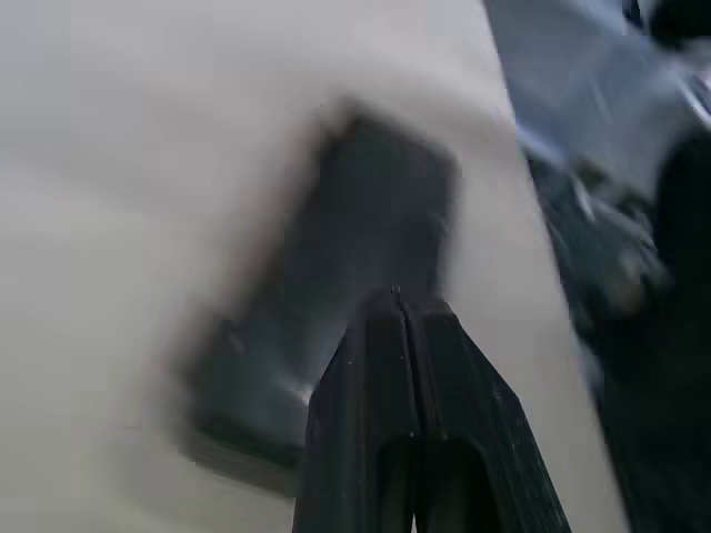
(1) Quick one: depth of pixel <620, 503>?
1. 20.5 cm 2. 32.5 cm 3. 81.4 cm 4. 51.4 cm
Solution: 1.
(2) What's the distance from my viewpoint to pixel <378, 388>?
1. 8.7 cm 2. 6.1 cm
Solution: 2.
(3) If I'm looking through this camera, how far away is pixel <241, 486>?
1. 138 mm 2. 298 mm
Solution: 1.
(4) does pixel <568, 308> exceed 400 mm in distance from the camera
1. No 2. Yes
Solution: 1.
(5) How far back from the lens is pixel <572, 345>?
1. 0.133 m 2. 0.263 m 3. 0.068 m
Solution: 2.
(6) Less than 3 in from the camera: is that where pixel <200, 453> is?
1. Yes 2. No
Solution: 2.
